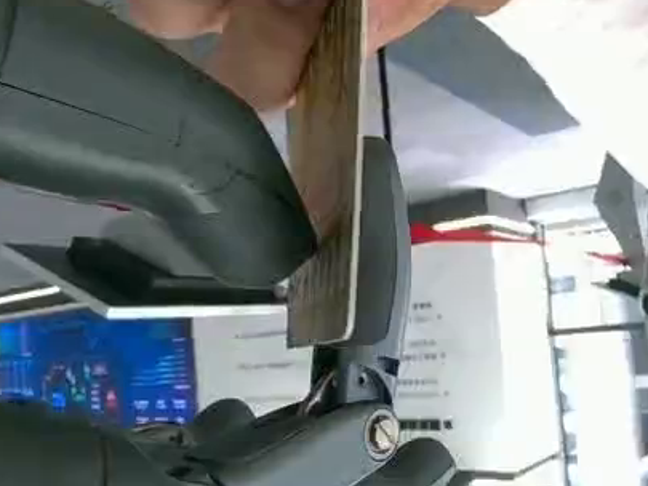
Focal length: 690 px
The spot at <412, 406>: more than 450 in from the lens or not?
No
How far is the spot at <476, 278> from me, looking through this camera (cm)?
482 cm
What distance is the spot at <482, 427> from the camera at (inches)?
188 in
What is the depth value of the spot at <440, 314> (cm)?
491 cm
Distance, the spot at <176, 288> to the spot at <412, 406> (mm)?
4109 mm
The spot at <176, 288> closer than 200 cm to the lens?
Yes
